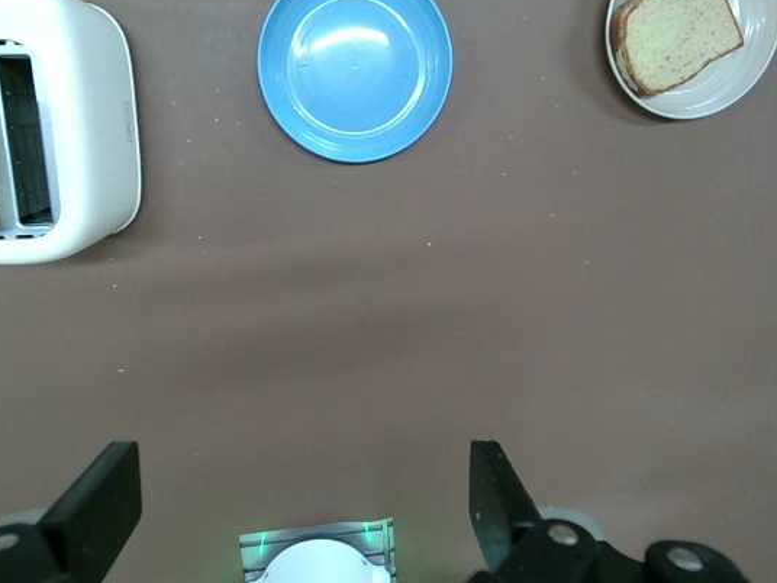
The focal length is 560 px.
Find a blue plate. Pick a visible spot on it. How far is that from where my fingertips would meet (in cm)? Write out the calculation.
Where the fingertips would meet: at (308, 453), depth ≈ 16.4 cm
Blue plate: at (355, 57), depth ≈ 58.5 cm
Ahead = object depth − fingertip depth = 58.5 − 16.4 = 42.1 cm
Right of the fingertips ≈ 2.4 cm
Down from the fingertips ≈ -25.4 cm
Total distance = √(ahead² + right² + down²) = √(42.1² + 2.4² + (-25.4)²) = 49.2 cm
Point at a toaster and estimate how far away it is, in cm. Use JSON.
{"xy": [45, 57], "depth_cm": 41.5}
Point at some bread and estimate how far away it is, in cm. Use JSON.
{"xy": [674, 28], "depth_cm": 58.7}
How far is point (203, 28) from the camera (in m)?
0.572
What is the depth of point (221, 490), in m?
0.688
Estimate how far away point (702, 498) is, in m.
0.756
